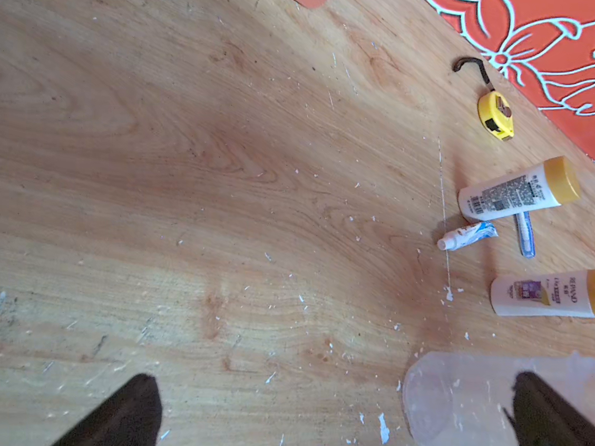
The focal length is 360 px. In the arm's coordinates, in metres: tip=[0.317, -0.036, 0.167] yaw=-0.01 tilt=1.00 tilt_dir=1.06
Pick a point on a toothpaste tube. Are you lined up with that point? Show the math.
Toothpaste tube: at (466, 234)
Going straight down, the gripper lands at: (181, 359)
Gap right in the image: about 0.274 m
Gap up in the image: about 0.107 m
Image right, in the arm's axes = (cos(yaw), sin(yaw)) = (cos(-0.01), sin(-0.01)) = (1.000, -0.010)
Image up, in the arm's axes = (-sin(yaw), cos(yaw)) = (0.010, 1.000)
Move = gap right * image right + gap up * image up = 0.274 * (1.000, -0.010) + 0.107 * (0.010, 1.000) = (0.275, 0.104) m
Target = tip + move = (0.317, -0.036) + (0.275, 0.104) = (0.592, 0.068) m
Distance to move = sqrt(0.275^2 + 0.104^2) = 0.294 m
Lined up (within 0.02 m)? 0.294 >= 0.02, so no
